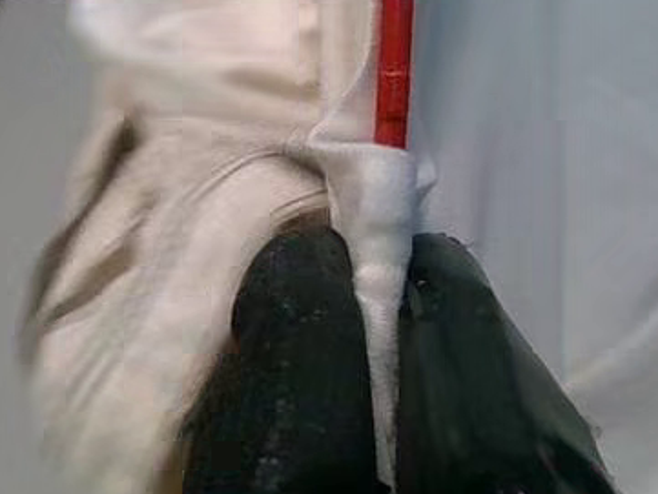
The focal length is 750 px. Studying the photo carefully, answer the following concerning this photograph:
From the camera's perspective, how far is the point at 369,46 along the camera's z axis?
0.091 metres

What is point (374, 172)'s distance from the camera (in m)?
0.080

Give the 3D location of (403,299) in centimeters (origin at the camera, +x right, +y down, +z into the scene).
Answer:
(0.8, 0.5, 7.6)

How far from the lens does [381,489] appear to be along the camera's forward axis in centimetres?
6.4

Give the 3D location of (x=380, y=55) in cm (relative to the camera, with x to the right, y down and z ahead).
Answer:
(0.6, -2.4, 8.9)

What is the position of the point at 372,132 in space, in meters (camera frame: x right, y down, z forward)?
(0.005, -0.014, 0.089)

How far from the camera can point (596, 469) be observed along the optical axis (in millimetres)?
63

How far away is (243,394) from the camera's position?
2.55 inches

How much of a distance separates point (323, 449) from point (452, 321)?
1.9 cm

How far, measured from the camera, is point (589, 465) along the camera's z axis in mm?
63

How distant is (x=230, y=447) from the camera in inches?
2.42

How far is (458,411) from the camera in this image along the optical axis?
0.206ft

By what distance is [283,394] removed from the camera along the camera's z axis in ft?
0.206

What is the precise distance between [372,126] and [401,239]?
1.8cm

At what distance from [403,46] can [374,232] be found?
1.01 inches
